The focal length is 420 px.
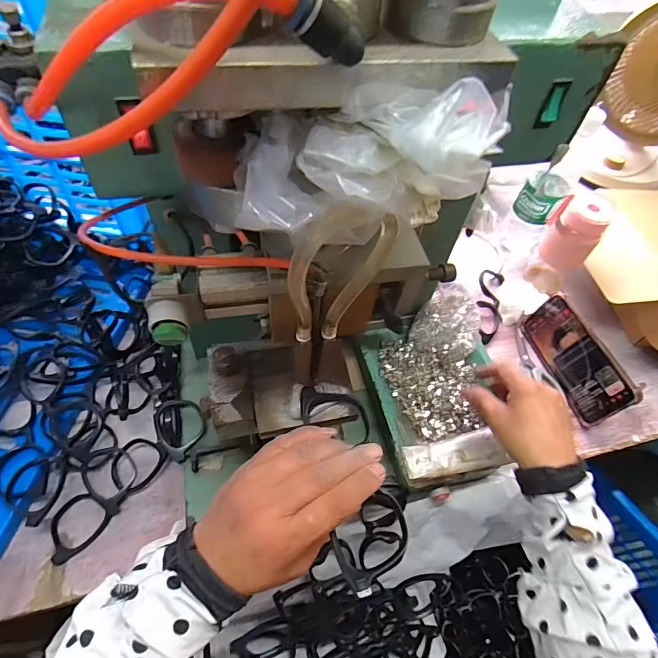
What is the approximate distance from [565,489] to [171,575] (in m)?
0.30

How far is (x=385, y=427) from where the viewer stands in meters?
0.45

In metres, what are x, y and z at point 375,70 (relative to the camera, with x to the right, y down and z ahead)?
(0.015, -0.086, 0.140)

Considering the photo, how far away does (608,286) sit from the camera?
2.041 ft

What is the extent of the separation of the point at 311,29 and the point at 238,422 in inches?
10.34

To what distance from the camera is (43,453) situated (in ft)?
1.45

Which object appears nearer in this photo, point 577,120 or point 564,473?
point 577,120

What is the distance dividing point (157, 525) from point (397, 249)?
0.38m

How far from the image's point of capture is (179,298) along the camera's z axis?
0.23 m

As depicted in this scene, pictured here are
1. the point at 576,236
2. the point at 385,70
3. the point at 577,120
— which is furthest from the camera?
the point at 576,236

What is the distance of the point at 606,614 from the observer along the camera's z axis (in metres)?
0.31

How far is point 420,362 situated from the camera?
0.50m

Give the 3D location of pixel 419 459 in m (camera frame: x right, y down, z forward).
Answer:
(0.090, 0.130, 0.421)

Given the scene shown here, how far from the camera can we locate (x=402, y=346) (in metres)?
0.51

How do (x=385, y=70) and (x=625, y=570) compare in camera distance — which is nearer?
(x=385, y=70)

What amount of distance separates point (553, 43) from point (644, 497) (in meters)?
1.50

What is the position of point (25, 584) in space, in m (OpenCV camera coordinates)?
(-0.285, 0.240, 0.396)

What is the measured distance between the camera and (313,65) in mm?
135

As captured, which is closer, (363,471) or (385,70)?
(385,70)

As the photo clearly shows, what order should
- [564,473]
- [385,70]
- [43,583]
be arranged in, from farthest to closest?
[43,583], [564,473], [385,70]

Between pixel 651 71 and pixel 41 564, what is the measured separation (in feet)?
3.72

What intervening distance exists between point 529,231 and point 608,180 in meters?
0.33

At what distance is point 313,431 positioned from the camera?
0.29 metres
